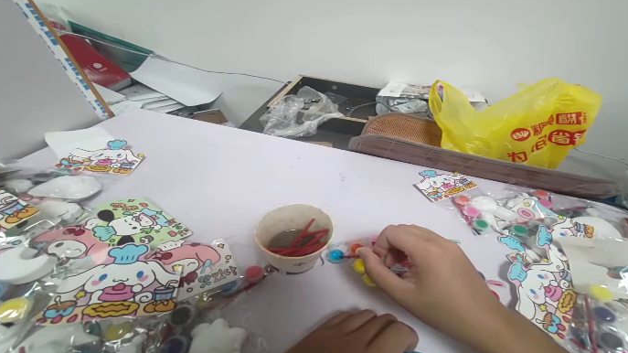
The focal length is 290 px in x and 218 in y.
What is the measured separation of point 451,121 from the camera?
0.565 metres

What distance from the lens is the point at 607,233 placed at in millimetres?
359

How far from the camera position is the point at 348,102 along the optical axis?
90.5cm

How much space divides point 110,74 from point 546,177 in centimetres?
131.1

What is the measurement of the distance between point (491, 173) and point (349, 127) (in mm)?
360

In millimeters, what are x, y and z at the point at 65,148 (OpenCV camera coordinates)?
(-368, -60, 470)

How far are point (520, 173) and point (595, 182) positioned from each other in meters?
0.107

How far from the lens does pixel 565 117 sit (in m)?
0.496

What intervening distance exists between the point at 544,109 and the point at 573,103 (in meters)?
0.050

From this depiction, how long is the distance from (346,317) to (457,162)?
1.073 feet

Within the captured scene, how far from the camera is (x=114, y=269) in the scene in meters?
0.291

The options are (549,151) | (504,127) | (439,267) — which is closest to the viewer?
(439,267)

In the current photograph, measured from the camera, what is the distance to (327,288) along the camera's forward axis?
32.7 centimetres

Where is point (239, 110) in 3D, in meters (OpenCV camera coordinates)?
(-0.316, -0.378, 1.230)

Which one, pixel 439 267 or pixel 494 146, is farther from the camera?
pixel 494 146

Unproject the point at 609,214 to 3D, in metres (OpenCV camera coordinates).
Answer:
(0.447, 0.076, 0.402)

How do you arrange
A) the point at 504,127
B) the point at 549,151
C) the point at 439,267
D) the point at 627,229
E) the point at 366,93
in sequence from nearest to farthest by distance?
the point at 439,267 → the point at 627,229 → the point at 504,127 → the point at 549,151 → the point at 366,93

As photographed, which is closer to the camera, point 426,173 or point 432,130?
point 426,173

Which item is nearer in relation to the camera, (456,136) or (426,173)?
(426,173)

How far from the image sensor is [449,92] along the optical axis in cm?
56.0

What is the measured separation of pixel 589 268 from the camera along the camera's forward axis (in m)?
0.321

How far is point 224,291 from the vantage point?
1.001 ft

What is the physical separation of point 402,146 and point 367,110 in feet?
1.519
